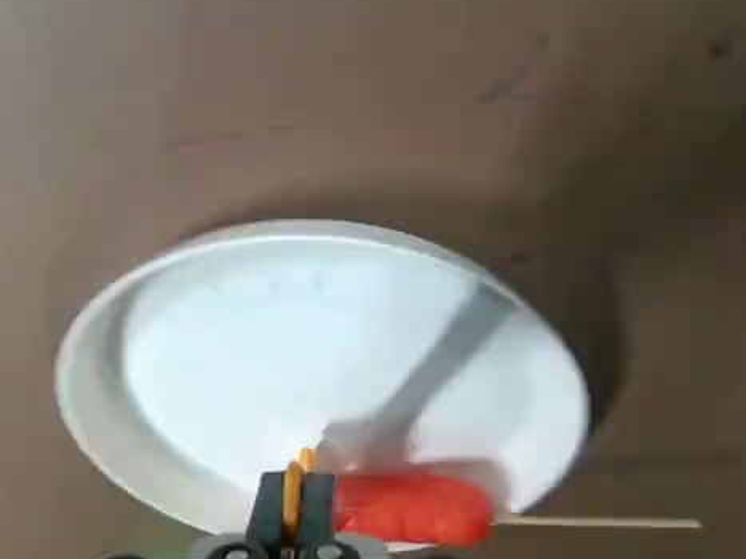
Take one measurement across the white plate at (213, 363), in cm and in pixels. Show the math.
Physical span ≈ 17.8 cm
Opposite edges: (56, 390), (571, 355)
Span in the image = √((571 - 56)² + (390 - 355)²) = 516 px
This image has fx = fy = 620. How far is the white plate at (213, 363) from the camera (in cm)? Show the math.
Distance from the camera = focal length × physical span / span in the image = 620 × 17.8 / 516 = 21.4 cm
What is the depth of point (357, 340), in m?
0.207
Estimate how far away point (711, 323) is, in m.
0.202
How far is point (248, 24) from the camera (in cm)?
14.8
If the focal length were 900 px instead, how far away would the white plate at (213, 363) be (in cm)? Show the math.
Distance from the camera = focal length × physical span / span in the image = 900 × 17.8 / 516 = 31.0 cm
